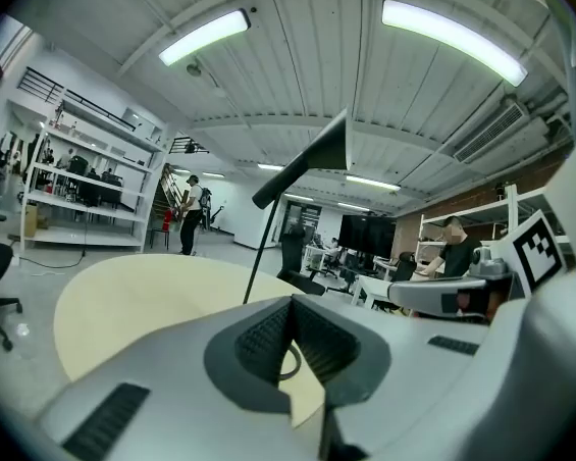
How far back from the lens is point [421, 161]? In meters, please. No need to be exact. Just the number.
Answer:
2.2
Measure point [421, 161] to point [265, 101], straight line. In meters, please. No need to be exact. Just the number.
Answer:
3.0
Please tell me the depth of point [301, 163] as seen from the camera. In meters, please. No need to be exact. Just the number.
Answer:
0.3
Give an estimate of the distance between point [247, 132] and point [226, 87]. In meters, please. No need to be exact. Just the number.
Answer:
1.2
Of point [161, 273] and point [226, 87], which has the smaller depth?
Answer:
point [161, 273]
